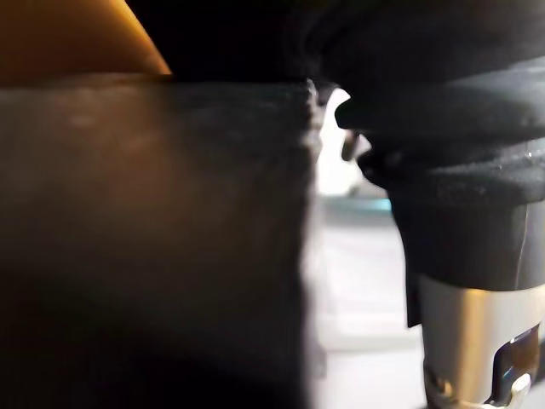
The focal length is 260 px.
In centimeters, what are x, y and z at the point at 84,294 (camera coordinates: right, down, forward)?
(-6.8, 2.8, 8.8)

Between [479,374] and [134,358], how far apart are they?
10.2cm

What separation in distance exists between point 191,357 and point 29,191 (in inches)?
3.12

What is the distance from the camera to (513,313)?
0.07m

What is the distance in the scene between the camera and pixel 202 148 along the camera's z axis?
0.10 metres

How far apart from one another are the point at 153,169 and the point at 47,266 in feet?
0.16

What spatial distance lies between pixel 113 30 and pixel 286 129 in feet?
0.36

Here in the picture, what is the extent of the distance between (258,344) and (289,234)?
0.135 feet

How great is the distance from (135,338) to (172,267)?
26mm

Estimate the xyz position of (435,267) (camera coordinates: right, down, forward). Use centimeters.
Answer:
(3.8, 1.3, 6.4)

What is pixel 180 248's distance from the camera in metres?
0.09

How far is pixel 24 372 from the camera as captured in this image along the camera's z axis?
85 millimetres

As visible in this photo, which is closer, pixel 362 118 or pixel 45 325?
pixel 362 118

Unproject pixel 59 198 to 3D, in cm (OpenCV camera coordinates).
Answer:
(-7.7, -0.5, 8.9)

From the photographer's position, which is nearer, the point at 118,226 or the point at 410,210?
the point at 410,210

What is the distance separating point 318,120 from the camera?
0.10 meters

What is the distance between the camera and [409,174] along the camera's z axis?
0.06 meters

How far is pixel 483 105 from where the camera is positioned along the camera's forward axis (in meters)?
0.08

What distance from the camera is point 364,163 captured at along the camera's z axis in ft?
0.22

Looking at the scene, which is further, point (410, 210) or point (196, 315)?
point (196, 315)

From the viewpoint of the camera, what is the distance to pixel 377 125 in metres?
0.06
